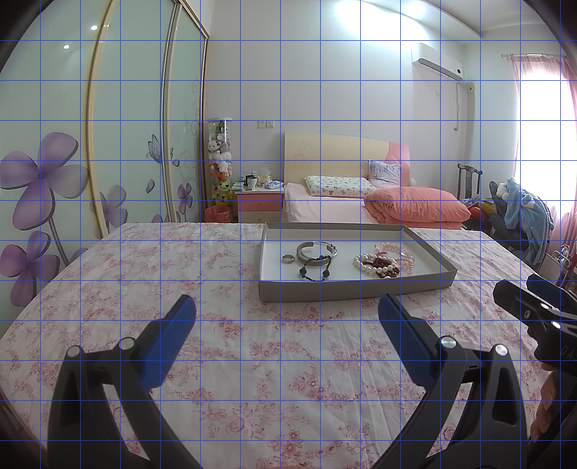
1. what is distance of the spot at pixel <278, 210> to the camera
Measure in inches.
84.5
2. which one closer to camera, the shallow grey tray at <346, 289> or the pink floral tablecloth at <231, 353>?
pink floral tablecloth
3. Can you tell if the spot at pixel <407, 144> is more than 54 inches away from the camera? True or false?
True.
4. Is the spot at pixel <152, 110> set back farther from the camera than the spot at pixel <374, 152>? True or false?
False.
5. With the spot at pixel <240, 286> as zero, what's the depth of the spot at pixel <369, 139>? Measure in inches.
74.0
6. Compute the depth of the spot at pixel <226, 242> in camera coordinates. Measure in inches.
17.6
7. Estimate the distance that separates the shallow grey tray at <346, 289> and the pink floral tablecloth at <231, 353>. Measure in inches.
6.6
